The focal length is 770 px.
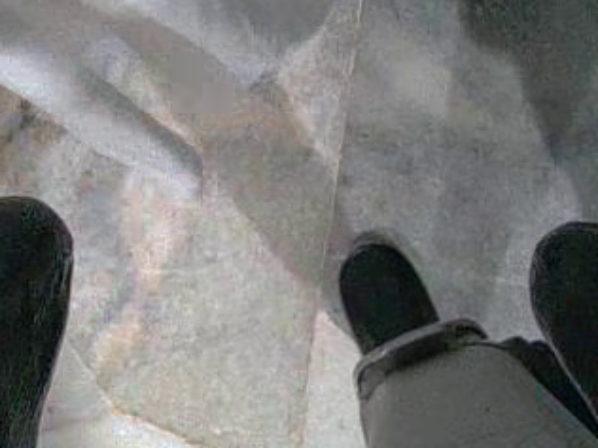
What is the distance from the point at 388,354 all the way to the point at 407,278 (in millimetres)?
134

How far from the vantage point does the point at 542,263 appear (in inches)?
4.18

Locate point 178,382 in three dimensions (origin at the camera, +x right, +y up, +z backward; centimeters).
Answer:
(-10.2, -13.3, -64.1)

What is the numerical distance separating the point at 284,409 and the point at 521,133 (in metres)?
0.30

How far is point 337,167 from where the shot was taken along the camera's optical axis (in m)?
0.63

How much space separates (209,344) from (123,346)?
0.07 m

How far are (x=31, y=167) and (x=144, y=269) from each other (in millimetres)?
129

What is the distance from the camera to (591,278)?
9.2 cm

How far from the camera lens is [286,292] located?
636 millimetres

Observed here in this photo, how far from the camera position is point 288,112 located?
2.068 ft

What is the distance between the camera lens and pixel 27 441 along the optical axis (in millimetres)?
86

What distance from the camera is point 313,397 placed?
63.8 cm

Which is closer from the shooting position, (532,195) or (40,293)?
(40,293)

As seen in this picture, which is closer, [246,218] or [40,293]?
[40,293]

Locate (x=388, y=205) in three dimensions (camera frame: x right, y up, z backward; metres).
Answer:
(0.072, 0.015, -0.632)

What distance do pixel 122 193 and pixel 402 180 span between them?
0.764 feet

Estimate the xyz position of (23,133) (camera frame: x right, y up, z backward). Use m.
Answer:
(-0.233, 0.076, -0.634)

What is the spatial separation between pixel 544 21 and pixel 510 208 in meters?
0.15

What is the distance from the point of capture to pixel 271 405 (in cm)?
64.0

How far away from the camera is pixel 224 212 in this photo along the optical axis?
2.082 feet
